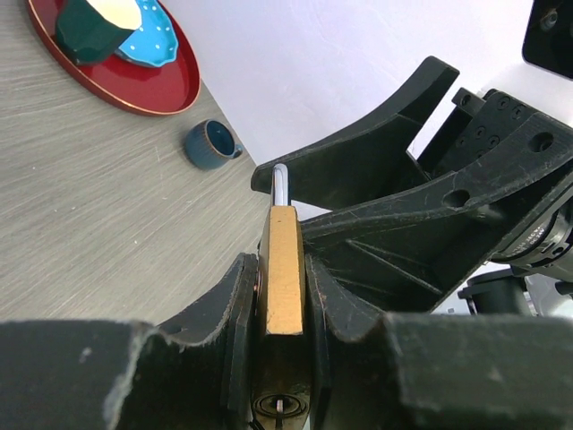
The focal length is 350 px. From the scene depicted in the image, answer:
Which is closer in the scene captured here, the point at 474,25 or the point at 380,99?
the point at 474,25

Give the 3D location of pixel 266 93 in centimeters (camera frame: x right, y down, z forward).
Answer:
(-4.6, -27.2, 77.5)

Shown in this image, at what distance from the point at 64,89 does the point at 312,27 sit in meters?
0.451

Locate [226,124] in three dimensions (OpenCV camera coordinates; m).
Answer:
(-0.136, -0.206, 0.781)

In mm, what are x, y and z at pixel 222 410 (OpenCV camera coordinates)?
(-13, 40, 72)

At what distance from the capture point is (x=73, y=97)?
500mm

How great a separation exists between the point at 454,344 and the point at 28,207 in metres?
0.490

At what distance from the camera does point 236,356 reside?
0.259 ft

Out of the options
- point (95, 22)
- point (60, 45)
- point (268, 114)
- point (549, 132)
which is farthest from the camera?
point (268, 114)

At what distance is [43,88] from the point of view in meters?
0.468

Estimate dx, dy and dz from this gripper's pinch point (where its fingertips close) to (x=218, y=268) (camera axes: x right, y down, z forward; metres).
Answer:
(-0.117, 0.071, 0.459)

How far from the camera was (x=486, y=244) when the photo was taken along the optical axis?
16.0 cm

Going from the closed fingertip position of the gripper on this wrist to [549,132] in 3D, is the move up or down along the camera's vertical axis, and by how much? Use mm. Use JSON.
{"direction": "up", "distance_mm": 50}

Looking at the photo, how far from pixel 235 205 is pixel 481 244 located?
57.6cm

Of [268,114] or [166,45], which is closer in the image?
[166,45]

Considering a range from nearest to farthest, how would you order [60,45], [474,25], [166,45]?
[60,45]
[474,25]
[166,45]

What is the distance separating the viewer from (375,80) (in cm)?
68.2

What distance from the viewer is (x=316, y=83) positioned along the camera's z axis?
0.726 metres

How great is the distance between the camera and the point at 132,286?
47.3 cm

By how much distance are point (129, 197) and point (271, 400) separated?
1.589 ft

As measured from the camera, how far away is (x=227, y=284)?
0.105 meters

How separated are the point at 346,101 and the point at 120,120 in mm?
430

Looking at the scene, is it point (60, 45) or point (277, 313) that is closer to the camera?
point (277, 313)

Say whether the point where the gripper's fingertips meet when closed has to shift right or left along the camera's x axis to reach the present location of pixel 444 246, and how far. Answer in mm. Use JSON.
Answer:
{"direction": "right", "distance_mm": 80}

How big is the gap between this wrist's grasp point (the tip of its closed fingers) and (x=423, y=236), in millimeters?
71

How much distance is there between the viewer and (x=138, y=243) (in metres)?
0.502

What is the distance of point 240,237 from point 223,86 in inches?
14.38
